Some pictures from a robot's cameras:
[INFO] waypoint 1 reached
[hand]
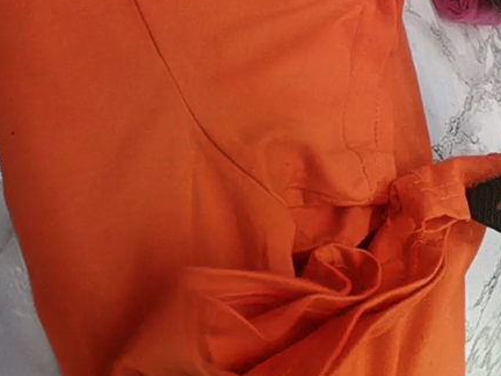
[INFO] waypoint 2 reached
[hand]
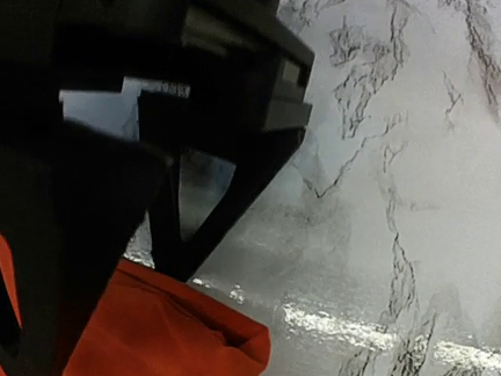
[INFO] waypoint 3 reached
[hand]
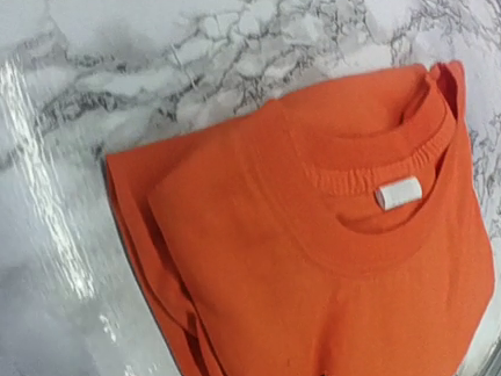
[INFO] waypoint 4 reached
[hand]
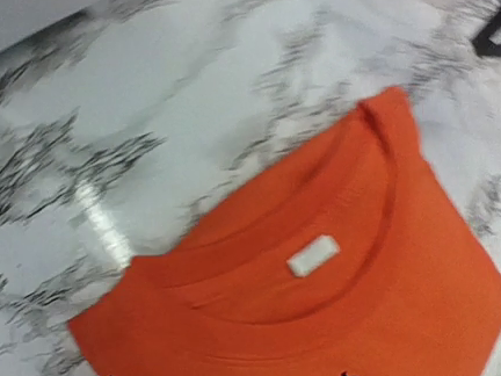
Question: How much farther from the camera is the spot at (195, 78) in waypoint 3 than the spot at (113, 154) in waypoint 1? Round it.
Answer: 5 centimeters

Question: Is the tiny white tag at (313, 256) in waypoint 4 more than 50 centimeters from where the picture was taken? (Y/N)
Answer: N

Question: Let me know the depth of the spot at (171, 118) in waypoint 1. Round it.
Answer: 13 centimeters

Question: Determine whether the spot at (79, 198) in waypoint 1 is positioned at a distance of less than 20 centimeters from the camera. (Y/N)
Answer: Y

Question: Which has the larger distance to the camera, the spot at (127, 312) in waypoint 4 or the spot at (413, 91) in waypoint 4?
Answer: the spot at (413, 91) in waypoint 4

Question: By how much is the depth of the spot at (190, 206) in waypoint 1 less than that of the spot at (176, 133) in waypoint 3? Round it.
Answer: 3 centimeters

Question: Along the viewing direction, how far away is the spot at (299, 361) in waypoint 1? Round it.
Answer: 12 centimeters

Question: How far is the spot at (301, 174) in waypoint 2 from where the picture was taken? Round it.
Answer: 18 centimeters

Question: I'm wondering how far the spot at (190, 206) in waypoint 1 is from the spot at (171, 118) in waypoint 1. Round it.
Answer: 3 centimeters

